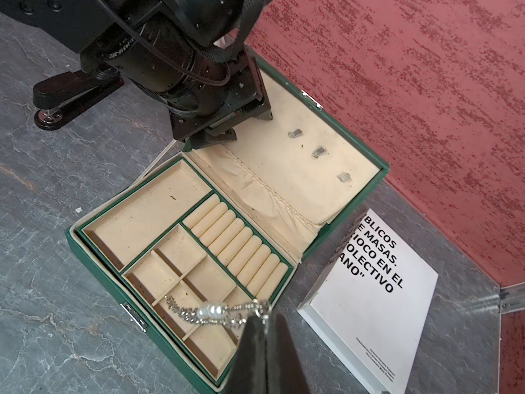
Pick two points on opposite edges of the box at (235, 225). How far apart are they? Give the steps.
Real size ≈ 30.3 cm
Opposite edges: (134, 322), (341, 126)
Size in pixels = sqrt((341 - 134)^2 + (322 - 126)^2) = 285 px
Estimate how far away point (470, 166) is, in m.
0.56
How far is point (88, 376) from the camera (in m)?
0.29
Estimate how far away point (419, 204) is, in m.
0.67
